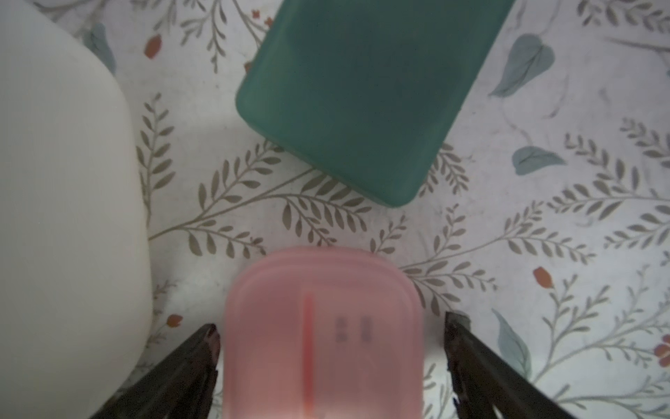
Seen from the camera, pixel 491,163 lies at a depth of 4.1 inches.
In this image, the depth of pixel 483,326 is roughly 4.1 inches.
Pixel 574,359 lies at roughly 4.1 inches from the camera.
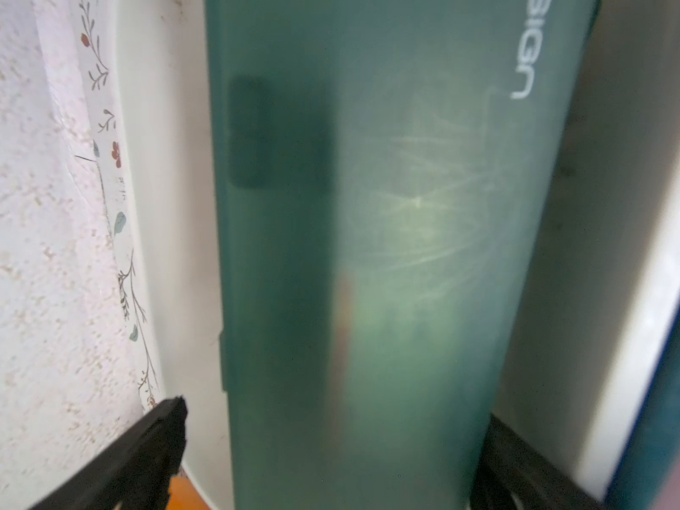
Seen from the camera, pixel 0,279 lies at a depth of 8.4 inches.
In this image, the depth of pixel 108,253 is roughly 10.9 inches.
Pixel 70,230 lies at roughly 9.8 inches from the camera.
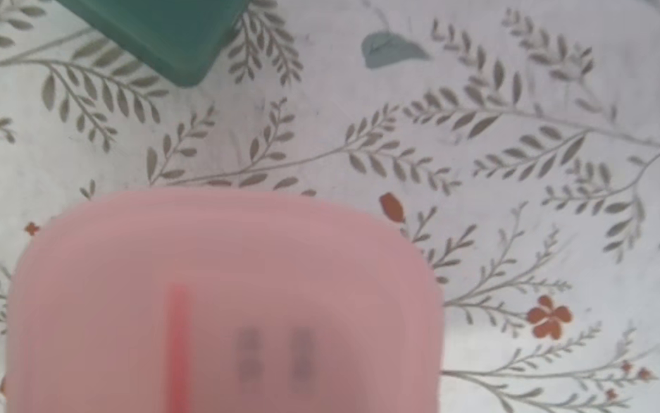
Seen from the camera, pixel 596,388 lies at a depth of 7.2 inches.
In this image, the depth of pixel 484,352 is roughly 6.8 inches.
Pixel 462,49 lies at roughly 7.0 inches from the camera.
